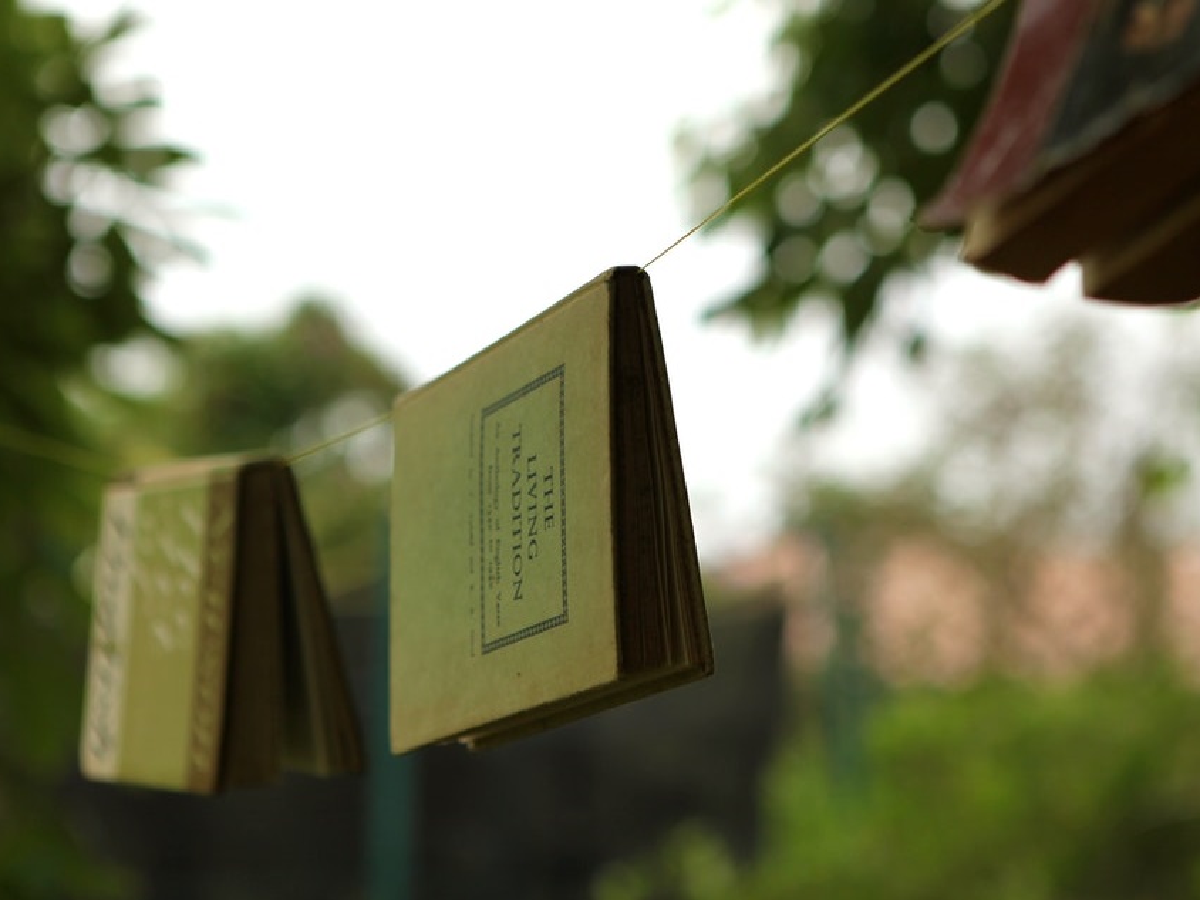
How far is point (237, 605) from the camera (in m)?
0.989
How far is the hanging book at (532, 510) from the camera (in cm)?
71.0
